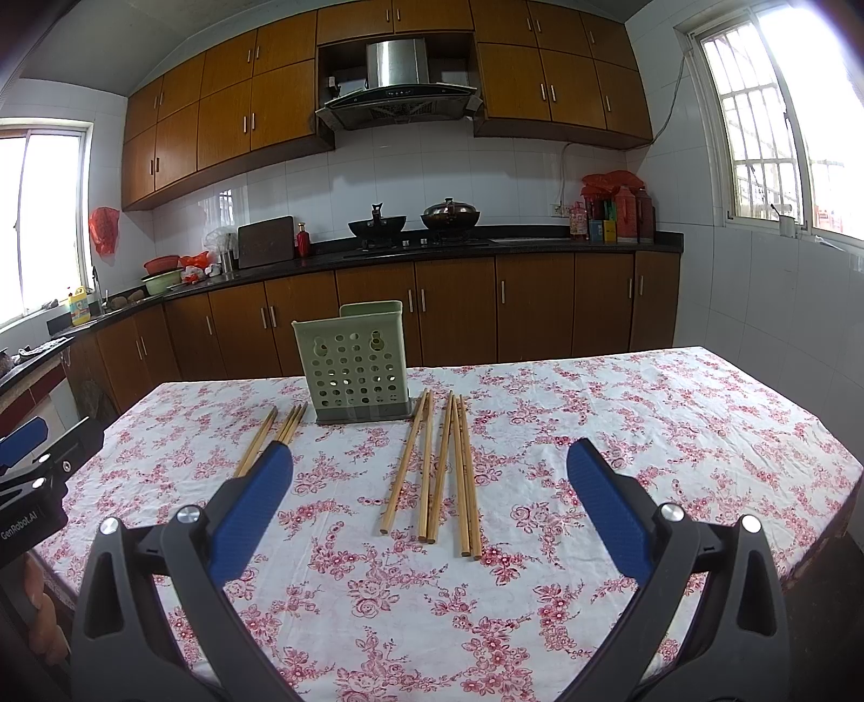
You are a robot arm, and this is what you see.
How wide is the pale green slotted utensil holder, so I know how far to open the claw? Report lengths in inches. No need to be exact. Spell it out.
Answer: Five inches
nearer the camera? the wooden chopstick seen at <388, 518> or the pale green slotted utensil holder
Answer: The wooden chopstick
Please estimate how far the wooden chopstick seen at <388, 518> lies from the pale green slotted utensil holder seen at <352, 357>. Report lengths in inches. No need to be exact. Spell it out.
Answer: Eight inches
